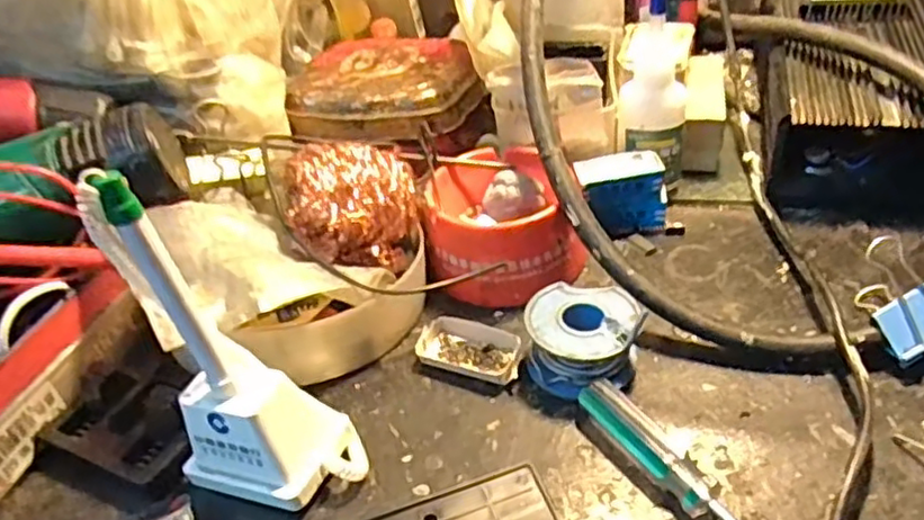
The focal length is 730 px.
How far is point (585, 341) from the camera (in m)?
0.33
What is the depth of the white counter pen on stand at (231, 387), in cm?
26.4
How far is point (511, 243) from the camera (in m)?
0.37
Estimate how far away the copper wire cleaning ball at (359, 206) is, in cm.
36.6
